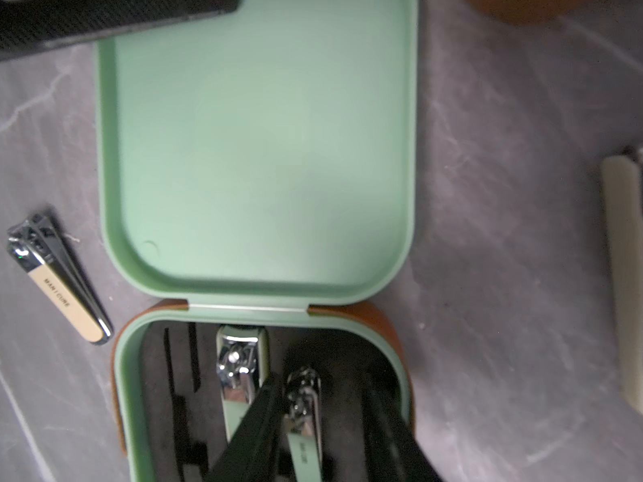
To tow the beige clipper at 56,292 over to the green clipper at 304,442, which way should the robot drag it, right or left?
right
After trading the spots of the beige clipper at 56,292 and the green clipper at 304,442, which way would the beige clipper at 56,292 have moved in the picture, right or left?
right
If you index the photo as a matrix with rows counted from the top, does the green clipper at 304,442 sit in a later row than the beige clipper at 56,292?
yes
